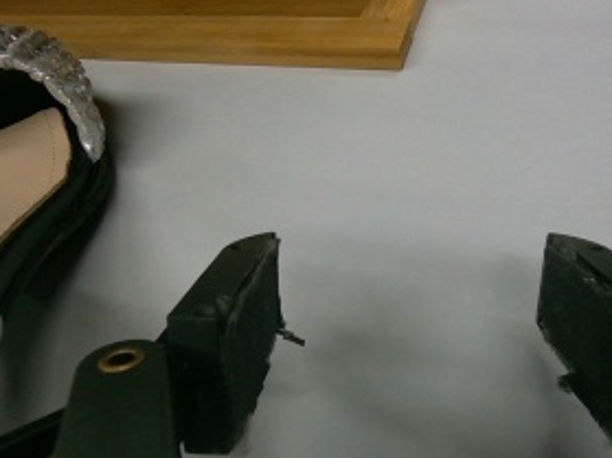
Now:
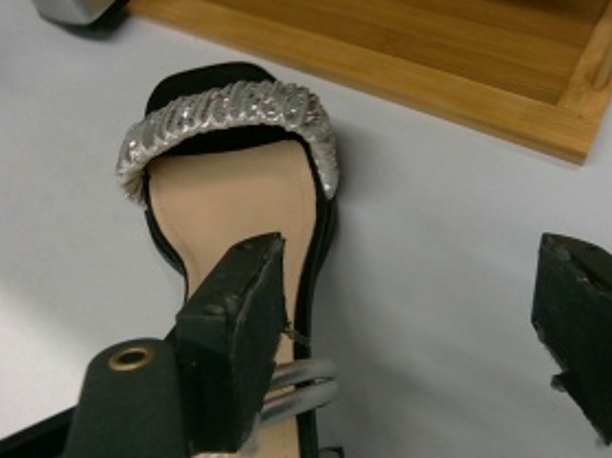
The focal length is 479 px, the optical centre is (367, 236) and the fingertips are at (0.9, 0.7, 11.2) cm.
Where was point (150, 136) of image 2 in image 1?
out of view
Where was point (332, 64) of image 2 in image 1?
[110, 37]
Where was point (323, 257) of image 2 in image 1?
[94, 227]
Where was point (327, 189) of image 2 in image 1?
[90, 148]
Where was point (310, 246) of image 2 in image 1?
[39, 210]
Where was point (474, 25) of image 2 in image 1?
out of view
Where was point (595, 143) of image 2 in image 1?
[411, 46]
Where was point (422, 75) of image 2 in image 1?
[214, 27]
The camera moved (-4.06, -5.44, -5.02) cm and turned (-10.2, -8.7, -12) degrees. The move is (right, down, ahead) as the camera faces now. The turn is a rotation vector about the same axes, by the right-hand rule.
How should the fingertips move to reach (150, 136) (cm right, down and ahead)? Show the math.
In image 1: out of view, so can't triangulate
Depth by eye ~ 20.9 cm
Right of the camera = (x - centre x) * depth / focal length = (150 - 367) * 20.9 / 479 = -9.5 cm
Down from the camera = (y - centre y) * depth / focal length = (136 - 236) * 20.9 / 479 = -4.4 cm
Offset = (right, down, depth) - fingertips = (-9.5, -4.4, 20.9) - (0.9, 0.7, 11.2) = (-10.4, -5.1, 9.7) cm
If I closed now, would that point be between the fingertips? no
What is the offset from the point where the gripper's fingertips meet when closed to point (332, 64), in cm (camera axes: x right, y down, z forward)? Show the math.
In image 1: (110, 37)
Lens distortion: small
Corrected for the turn = (110, 37) rotated by (10.2, 8.7, 12) degrees = (232, -100)
Parallax in y = -100 - 64 = -164 px
Pixels from centre = -100 - 236 = -336 px
Depth = (focal length * move down - pixels from centre * move ahead) / parallax = (479 * (-5.44) - (-336) * (-5.02)) / (-164) = (-2605.76 - 1686.72) / (-164) = -4292.48 / (-164) = 26.2 cm
Right of the camera = (x - centre x) * depth / focal length = (332 - 367) * 26.2 / 479 = -1.9 cm
Down from the camera = (y - centre y) * depth / focal length = (64 - 236) * 26.2 / 479 = -9.4 cm
Offset = (right, down, depth) - fingertips = (-1.9, -9.4, 26.2) - (0.9, 0.7, 11.2) = (-2.8, -10.1, 15.0) cm
If I closed now, would that point be between the fingertips? no
